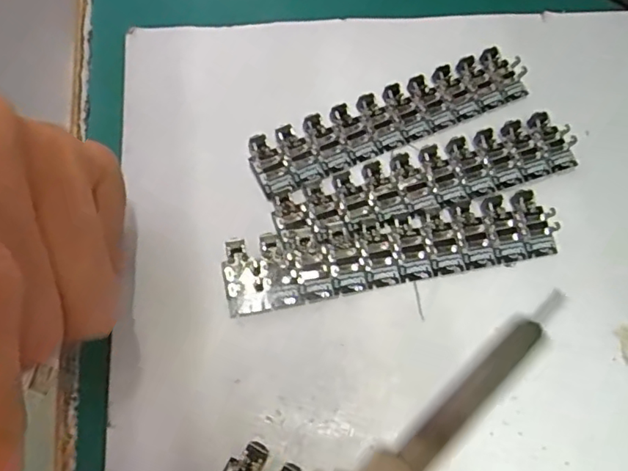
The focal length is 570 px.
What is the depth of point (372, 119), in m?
0.209
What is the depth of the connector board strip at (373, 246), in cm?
18.7
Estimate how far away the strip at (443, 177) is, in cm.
19.9
